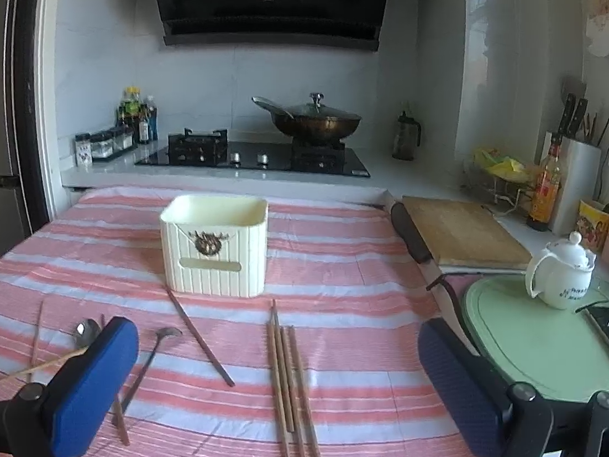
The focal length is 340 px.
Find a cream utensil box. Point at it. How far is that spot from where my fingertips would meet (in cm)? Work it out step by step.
Where the fingertips would meet: at (280, 311), depth ≈ 12.9 cm
Cream utensil box: at (213, 236), depth ≈ 48.7 cm
Ahead = object depth − fingertip depth = 48.7 − 12.9 = 35.8 cm
Right of the fingertips ≈ -9.3 cm
Down from the fingertips ≈ -0.9 cm
Total distance = √(ahead² + right² + down²) = √(35.8² + (-9.3)² + (-0.9)²) = 37.0 cm
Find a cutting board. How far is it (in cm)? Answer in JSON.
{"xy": [462, 236], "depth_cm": 58.6}
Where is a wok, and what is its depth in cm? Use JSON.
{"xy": [317, 124], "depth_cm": 104.8}
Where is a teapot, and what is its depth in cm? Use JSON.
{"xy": [560, 271], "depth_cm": 34.8}
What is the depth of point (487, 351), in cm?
31.1
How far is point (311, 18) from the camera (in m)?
1.130
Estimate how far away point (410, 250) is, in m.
0.634
